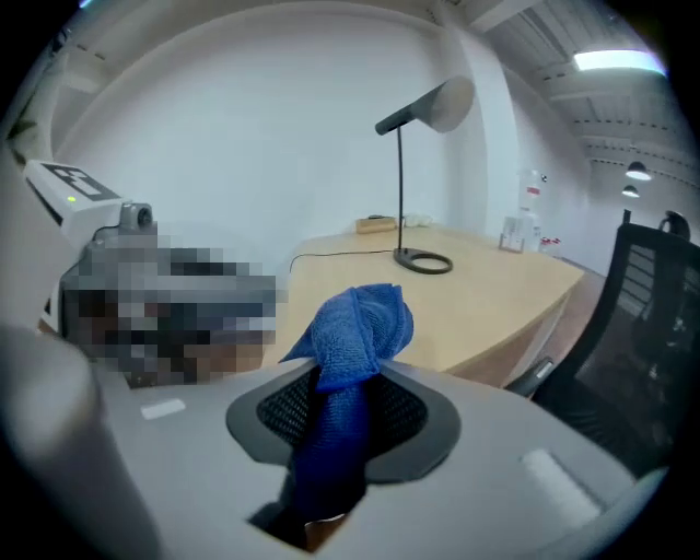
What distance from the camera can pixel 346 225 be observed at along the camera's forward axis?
1.088 metres

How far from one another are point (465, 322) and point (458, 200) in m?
1.363

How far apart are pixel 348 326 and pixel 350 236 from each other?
0.932 metres

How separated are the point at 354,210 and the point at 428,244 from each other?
56.2 centimetres

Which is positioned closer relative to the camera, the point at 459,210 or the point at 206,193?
the point at 206,193

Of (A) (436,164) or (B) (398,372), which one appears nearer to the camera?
(B) (398,372)

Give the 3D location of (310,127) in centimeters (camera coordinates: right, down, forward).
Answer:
(-22.7, -91.0, 79.8)

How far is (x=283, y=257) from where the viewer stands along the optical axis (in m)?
1.089

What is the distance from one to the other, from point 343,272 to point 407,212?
888 millimetres

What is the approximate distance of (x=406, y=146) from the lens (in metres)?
0.936

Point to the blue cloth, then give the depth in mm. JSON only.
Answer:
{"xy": [356, 327], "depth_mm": 100}

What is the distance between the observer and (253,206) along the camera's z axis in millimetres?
919

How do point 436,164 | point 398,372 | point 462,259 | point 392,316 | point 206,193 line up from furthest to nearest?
point 436,164, point 206,193, point 462,259, point 392,316, point 398,372

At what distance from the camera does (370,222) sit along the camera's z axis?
1015 mm

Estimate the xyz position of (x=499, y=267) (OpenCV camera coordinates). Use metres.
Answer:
(0.480, -0.027, 0.414)

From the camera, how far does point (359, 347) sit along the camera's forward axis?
0.089 m

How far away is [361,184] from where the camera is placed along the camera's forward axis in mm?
999

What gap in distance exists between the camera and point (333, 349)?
8.8 centimetres
